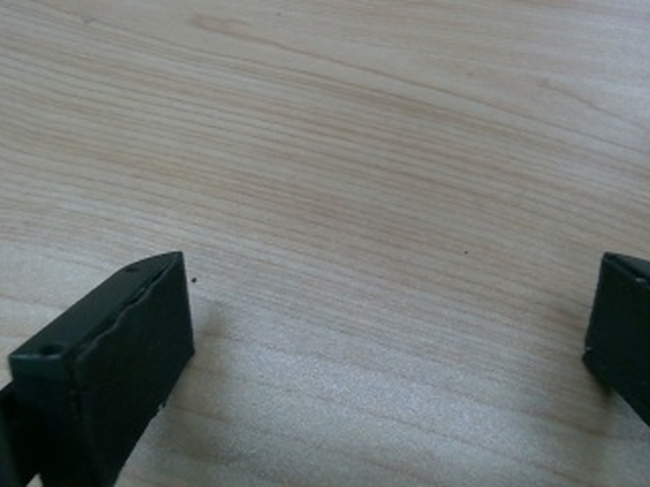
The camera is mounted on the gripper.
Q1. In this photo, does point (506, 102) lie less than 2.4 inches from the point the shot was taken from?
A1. no

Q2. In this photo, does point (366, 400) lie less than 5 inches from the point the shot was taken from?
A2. yes

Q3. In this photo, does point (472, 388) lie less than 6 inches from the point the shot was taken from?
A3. yes

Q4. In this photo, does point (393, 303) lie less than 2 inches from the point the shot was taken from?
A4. no

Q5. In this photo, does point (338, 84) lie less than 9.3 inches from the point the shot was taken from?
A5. yes

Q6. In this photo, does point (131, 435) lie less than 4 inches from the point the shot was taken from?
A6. yes

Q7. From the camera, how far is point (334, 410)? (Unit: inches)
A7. 3.6

